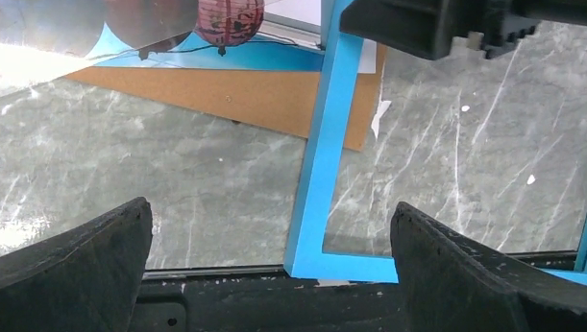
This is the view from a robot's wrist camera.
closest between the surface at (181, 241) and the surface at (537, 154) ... the surface at (181, 241)
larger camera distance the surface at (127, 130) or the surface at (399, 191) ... the surface at (399, 191)
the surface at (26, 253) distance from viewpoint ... 0.092 m
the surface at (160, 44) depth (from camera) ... 0.271 m
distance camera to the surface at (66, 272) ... 0.091 m
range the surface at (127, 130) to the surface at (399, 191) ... 0.219 m
